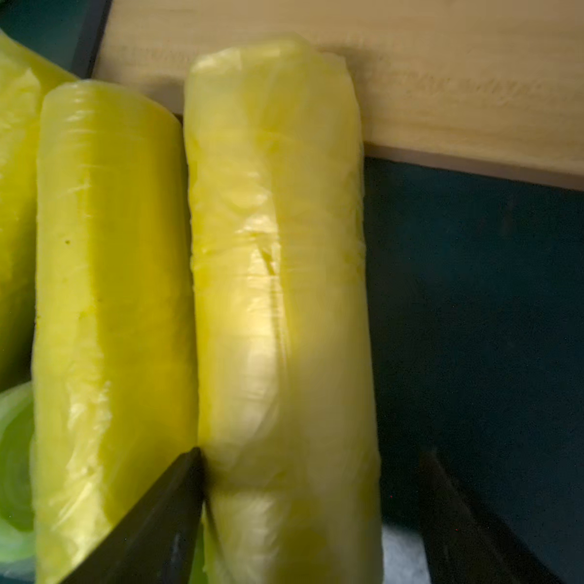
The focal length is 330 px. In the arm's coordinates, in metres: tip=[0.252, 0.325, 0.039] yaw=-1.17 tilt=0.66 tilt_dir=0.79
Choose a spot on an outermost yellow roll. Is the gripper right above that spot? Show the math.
Outermost yellow roll: pixel (277, 252)
Where the gripper would land: (317, 477)
Offset right in the picture ≈ -0.005 m
Offset up in the picture ≈ 0.057 m
Picture right, in the arm's axes = (cos(yaw), sin(yaw)) = (cos(-1.17), sin(-1.17)) = (0.390, -0.921)
Picture up, in the arm's axes = (-sin(yaw), cos(yaw)) = (0.921, 0.390)
Move = offset right · picture right + offset up · picture up = -0.005 · (0.390, -0.921) + 0.057 · (0.921, 0.390) = (0.051, 0.027) m
New position = tip + move = (0.252, 0.325) + (0.051, 0.027) = (0.303, 0.352) m
Distance to move = √(0.051² + 0.027²) = 0.058 m
Lined up (within 0.02 m)? 0.058 ≥ 0.02, so no
